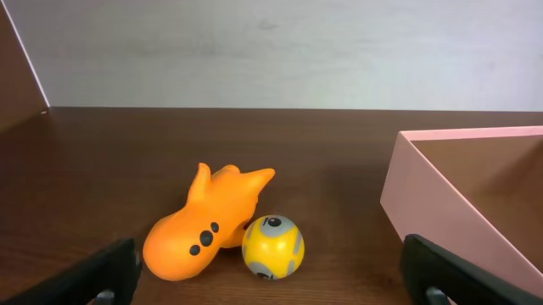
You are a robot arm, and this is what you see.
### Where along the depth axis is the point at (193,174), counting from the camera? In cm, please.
40.6

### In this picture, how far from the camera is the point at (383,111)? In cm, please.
60.2

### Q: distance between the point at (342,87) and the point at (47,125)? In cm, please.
61.4

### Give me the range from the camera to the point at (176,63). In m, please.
0.576

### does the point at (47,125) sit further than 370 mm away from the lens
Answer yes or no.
yes

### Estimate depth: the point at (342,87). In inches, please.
23.2

